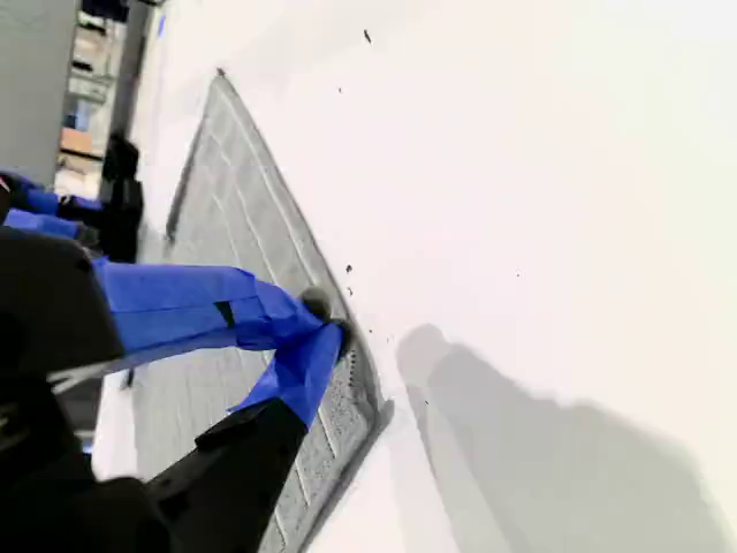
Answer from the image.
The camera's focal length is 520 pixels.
Q1. How far from the surface at (433, 259) is the surface at (438, 233), in centimeters?
A1. 0.7 centimetres.

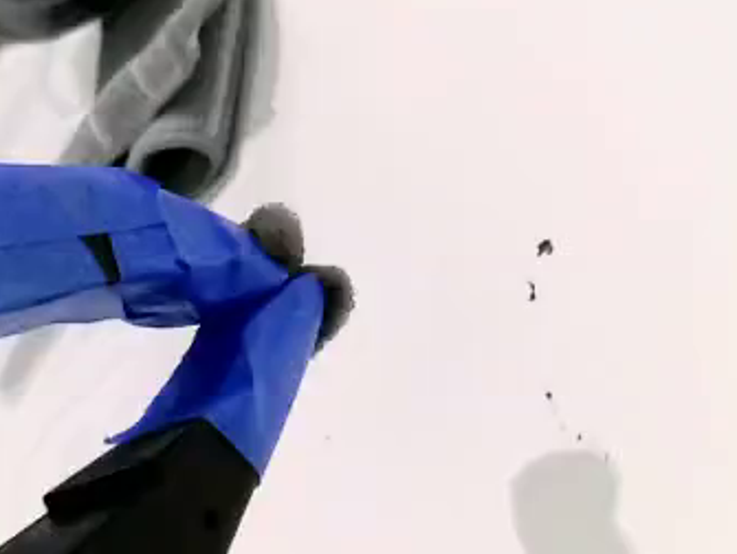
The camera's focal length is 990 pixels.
Q2. How far from the surface at (247, 146) is the surface at (720, 3), in centimeters?
A2. 15.0 centimetres.

